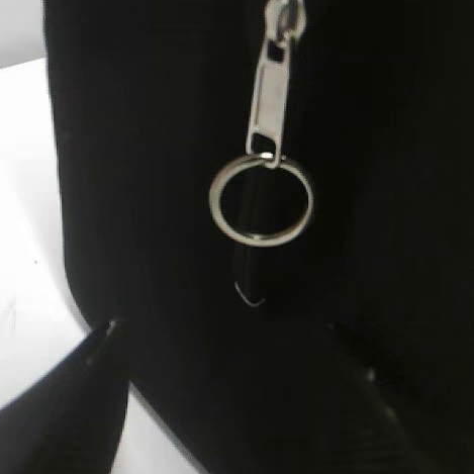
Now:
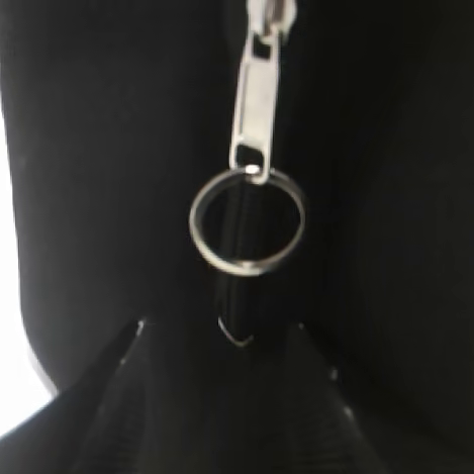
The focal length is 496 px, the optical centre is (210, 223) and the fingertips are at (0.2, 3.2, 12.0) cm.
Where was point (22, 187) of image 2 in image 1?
[66, 157]
